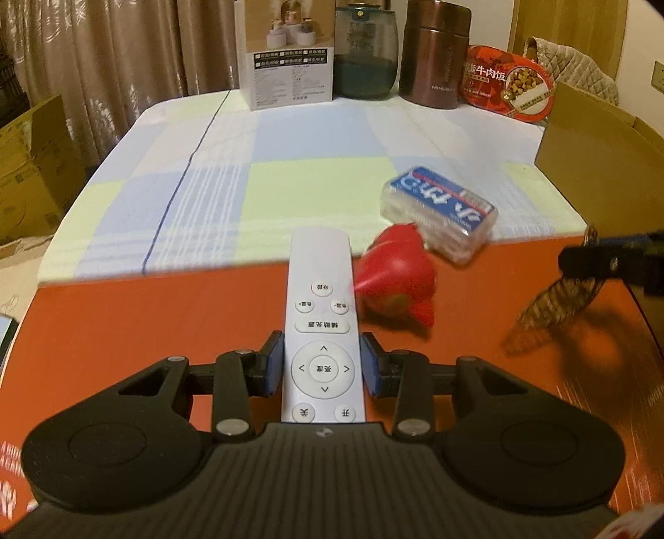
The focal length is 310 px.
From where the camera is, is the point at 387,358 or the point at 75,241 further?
the point at 75,241

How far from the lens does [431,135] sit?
37.0cm

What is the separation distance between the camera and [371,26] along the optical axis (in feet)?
1.195

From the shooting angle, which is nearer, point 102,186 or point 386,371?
point 386,371

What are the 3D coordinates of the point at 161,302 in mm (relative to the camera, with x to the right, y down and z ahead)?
(-110, 27, 189)

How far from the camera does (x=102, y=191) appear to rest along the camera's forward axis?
280 mm

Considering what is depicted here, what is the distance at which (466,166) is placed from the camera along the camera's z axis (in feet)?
1.043

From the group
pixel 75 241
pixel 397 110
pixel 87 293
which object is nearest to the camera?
pixel 87 293

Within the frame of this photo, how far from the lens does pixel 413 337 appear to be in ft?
0.574

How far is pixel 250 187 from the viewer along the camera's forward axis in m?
0.276

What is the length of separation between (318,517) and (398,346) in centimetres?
14.1

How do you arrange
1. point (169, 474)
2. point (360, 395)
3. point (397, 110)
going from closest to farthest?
point (169, 474), point (360, 395), point (397, 110)

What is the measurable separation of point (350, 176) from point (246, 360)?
0.227m

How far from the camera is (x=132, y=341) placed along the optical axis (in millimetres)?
167

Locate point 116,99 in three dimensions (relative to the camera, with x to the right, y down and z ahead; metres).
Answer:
(-0.978, -0.775, 1.068)

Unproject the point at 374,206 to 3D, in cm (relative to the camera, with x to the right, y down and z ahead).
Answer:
(4.3, -4.8, 25.9)

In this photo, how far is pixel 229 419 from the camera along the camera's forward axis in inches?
2.50

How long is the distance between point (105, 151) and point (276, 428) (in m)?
1.727

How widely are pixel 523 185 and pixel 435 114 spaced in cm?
20.4

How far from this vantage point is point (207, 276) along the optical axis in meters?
0.206

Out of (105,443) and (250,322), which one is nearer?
(105,443)

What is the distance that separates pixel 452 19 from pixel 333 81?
0.228 meters

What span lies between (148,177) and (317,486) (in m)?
0.341
